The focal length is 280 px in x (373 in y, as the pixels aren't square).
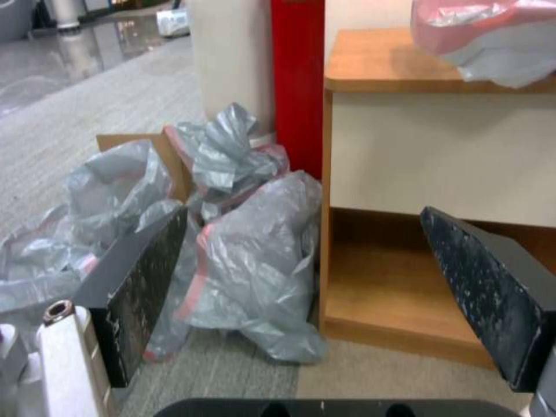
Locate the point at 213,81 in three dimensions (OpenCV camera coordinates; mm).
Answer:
(-231, -337, 1016)

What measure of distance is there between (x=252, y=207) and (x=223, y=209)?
0.697 ft

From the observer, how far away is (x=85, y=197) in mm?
729

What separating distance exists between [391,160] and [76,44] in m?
4.640

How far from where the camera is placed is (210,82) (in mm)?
1023

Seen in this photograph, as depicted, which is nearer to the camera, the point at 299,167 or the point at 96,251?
the point at 96,251

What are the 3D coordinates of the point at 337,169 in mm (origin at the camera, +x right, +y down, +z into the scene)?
(92, -44, 443)

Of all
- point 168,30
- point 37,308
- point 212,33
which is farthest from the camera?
point 168,30

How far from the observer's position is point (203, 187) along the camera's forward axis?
815mm

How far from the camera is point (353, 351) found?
599mm

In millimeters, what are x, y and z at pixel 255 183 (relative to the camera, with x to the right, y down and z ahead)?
(-68, -51, 847)

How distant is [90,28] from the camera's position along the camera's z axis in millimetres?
4737

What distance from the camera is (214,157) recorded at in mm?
823

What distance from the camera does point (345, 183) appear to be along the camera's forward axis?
450mm

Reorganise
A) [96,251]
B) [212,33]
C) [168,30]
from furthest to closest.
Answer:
1. [168,30]
2. [212,33]
3. [96,251]

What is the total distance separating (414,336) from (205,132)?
65.8 cm

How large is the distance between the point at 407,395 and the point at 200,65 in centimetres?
96.7

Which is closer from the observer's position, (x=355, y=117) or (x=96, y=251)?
(x=355, y=117)

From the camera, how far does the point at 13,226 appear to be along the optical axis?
3.315ft

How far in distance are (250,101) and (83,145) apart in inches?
40.06

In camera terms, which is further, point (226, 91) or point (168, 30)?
point (168, 30)

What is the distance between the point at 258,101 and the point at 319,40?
11.41 inches

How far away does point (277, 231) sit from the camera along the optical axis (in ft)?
1.888
